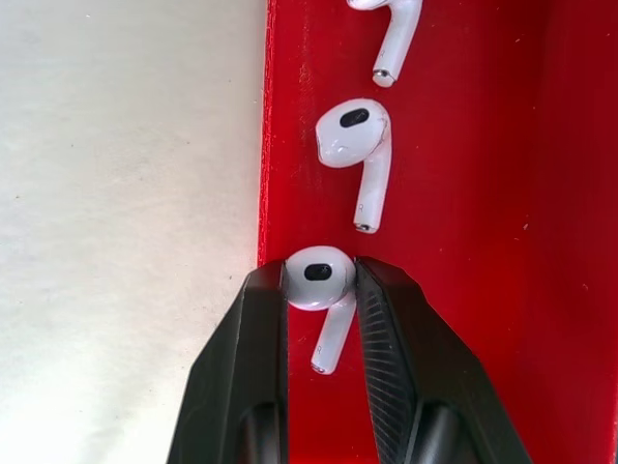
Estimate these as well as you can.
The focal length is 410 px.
Estimate depth: the spot at pixel (318, 222). Round it. Tell me briefly.
4 inches or so.
Distance of the spot at pixel (341, 170) from the lens? Round it. Tell me briefly.
Roughly 4 inches.
What is the distance between the camera and the spot at pixel (328, 305)? Round it. Tell me briefly.
Maybe 4 inches.
does the spot at pixel (61, 136) exceed 6.1 inches in distance from the camera
Return a boolean.
False
Depth to the spot at pixel (5, 247), please. Round it. Tell me briefly.
I'd estimate 4 inches.
How far is the spot at pixel (4, 46) from where the picture was taken? Round it. Tell me briefly.
I'd say 4 inches.
How far from the spot at pixel (328, 305) is the spot at pixel (61, 136)? Round it. Tell me briefly.
I get 3 inches.
